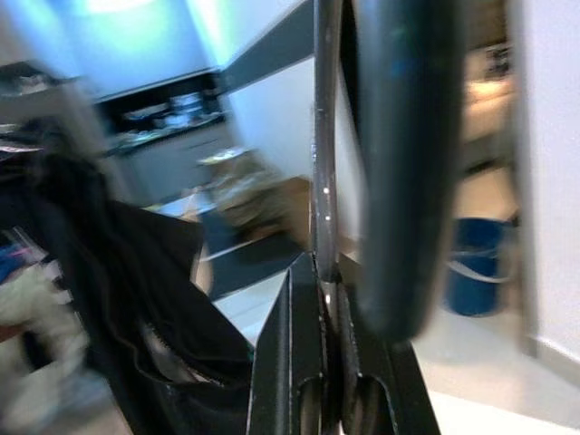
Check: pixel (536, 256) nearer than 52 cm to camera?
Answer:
no
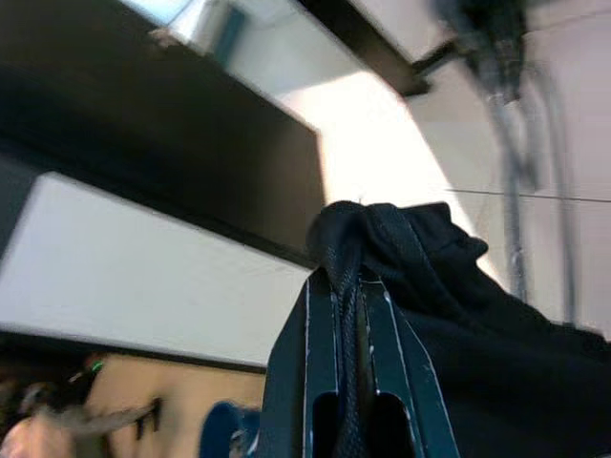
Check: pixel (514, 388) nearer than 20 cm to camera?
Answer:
yes
